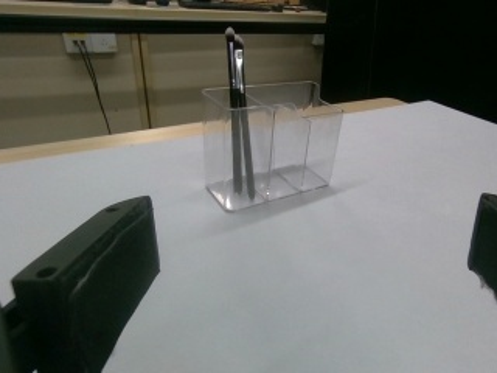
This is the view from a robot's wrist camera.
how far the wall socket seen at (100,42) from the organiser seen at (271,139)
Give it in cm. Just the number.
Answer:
124.8
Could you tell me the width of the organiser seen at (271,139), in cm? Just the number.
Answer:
13.5
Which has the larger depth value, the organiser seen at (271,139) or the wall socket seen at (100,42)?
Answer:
wall socket
